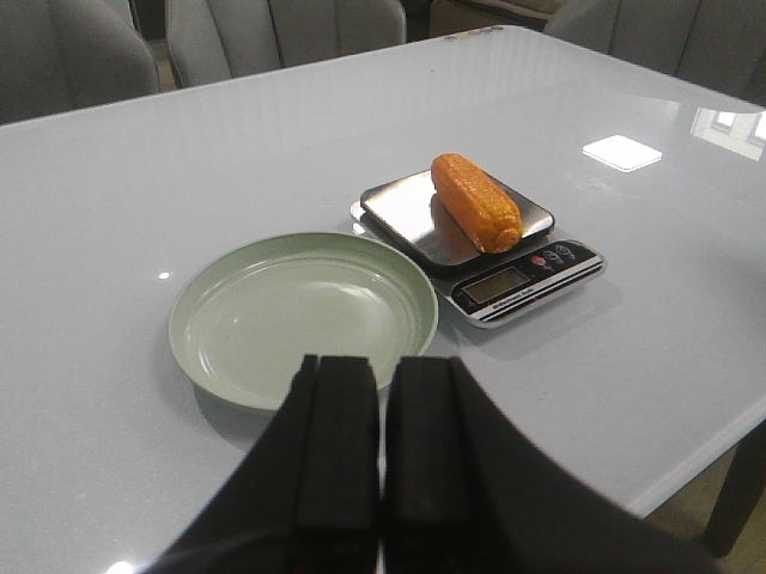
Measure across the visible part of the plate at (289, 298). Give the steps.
True size: about 19.5 cm
Edges: (170, 344), (434, 291)
Apparent size = sqrt((434 - 170)^2 + (344 - 291)^2) = 269 px
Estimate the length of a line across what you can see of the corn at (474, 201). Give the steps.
True size: about 4.3 cm
Edges: (455, 218), (495, 184)
Apparent size = sqrt((495 - 455)^2 + (218 - 184)^2) = 52 px
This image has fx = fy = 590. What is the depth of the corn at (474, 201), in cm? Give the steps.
Distance = focal length * true size / apparent size = 590 * 4.3 / 52 = 48.8 cm
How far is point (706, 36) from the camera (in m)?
1.06
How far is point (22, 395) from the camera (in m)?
0.41
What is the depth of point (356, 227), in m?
0.57
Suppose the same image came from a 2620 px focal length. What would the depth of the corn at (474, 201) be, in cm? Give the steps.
Distance = focal length * true size / apparent size = 2620 * 4.3 / 52 = 216.7 cm
